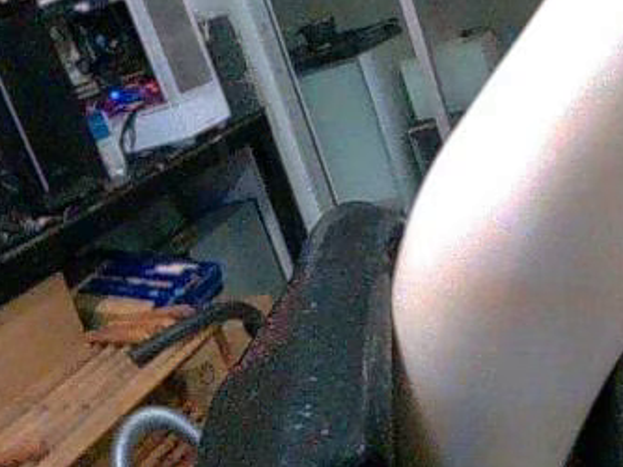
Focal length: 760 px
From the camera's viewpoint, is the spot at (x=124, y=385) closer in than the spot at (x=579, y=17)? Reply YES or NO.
NO.

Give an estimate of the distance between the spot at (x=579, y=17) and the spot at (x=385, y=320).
Roughly 3.0 cm.

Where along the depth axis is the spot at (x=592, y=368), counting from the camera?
The spot at (x=592, y=368) sits about 6.2 cm away.

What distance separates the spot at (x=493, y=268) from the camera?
6.1 cm from the camera.

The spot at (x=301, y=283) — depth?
It's about 7.4 cm away.

